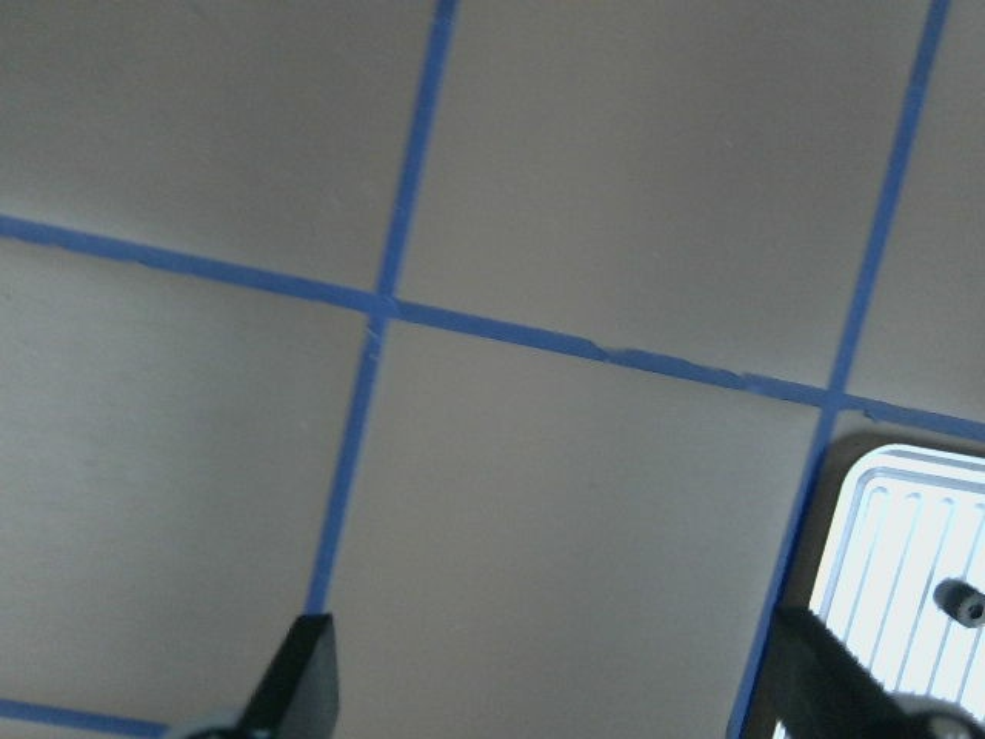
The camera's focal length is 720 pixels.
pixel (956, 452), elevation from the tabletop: 0cm.
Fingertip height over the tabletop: 21cm.
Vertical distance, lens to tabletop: 35cm.
